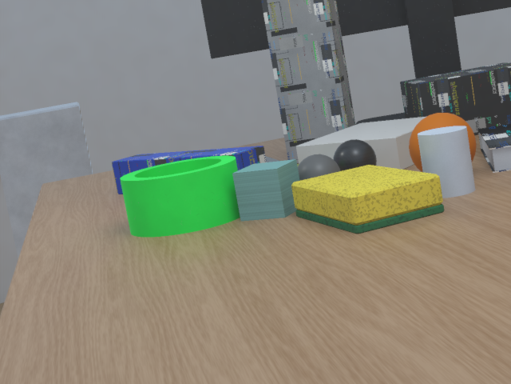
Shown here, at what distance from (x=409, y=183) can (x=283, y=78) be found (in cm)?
40.9

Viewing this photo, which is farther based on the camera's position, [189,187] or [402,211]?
[189,187]

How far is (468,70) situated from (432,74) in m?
0.105

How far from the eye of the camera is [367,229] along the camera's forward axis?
0.708 meters

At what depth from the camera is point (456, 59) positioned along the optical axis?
48.46 inches

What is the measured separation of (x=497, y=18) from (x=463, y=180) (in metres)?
4.162

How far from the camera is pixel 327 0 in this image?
107.5cm

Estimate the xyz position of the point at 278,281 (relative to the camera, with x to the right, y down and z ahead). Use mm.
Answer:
(14, 54, 615)

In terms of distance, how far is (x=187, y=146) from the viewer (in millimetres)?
4074

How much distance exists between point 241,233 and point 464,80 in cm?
41.2

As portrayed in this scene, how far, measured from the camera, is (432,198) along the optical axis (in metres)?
0.724

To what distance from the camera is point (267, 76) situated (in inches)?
166.00

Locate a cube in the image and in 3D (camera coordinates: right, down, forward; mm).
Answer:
(266, 190), at (9, -2, 816)

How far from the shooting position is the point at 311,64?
3.580 ft

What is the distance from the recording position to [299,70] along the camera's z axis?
3.592ft

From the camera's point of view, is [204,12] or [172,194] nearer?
[172,194]

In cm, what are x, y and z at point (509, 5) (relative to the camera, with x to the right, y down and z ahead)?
(31.3, -23.0, 124.1)

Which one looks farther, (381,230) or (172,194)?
(172,194)
